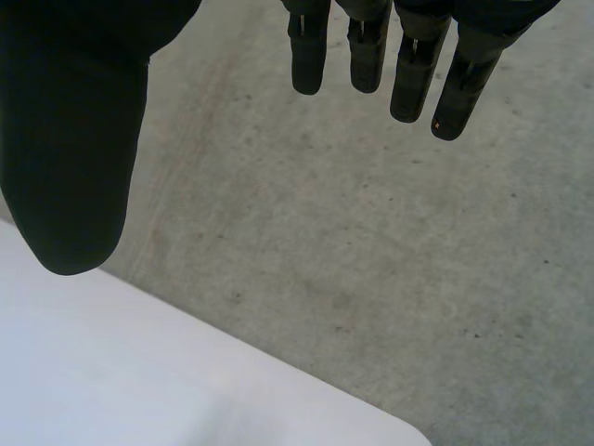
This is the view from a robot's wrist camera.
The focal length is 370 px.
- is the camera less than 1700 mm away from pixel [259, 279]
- Yes.
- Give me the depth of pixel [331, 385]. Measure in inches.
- That's 27.6 in.
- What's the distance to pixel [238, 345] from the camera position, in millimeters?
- That's 688 mm.
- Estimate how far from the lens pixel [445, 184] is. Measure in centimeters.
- Pixel [445, 184] sits about 64.5 cm away.
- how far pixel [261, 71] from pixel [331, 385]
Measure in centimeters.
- It's about 60.3 cm.
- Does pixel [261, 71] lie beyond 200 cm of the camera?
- No.
